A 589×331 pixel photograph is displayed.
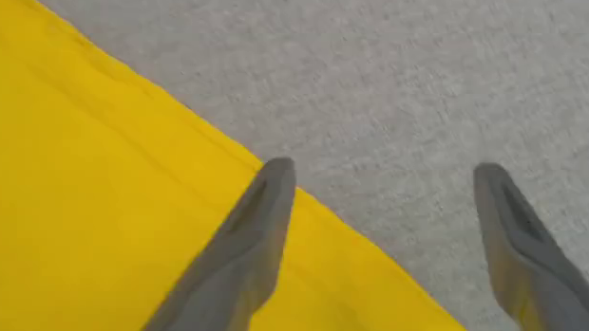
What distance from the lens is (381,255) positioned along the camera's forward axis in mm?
133

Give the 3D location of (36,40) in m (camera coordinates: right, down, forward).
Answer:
(-0.089, -0.044, 0.174)

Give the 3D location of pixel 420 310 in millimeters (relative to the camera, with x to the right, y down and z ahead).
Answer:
(35, 40, 128)

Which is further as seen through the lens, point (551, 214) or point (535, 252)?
point (551, 214)

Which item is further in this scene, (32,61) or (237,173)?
(32,61)

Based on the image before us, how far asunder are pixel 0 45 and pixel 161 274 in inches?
4.03

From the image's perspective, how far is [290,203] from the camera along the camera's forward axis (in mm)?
101

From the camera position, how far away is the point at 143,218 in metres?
0.151

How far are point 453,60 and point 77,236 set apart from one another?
128 millimetres

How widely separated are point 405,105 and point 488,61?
0.100 ft

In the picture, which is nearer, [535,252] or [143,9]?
[535,252]

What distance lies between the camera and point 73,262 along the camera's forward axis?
152mm

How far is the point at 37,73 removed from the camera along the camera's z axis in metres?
0.170

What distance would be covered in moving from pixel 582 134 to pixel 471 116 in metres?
0.034

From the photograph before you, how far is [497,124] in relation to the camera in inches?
5.32

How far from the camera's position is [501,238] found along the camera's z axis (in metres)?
0.084

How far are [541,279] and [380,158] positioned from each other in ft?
0.234

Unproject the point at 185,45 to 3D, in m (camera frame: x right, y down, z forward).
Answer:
(-0.036, -0.041, 0.164)

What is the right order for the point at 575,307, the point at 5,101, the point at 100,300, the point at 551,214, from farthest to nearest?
the point at 5,101
the point at 100,300
the point at 551,214
the point at 575,307

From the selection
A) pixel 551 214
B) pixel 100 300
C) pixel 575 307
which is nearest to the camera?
pixel 575 307

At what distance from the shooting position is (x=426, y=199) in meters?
0.135

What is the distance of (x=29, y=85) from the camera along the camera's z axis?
0.170 metres

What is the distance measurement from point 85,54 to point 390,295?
12.9cm
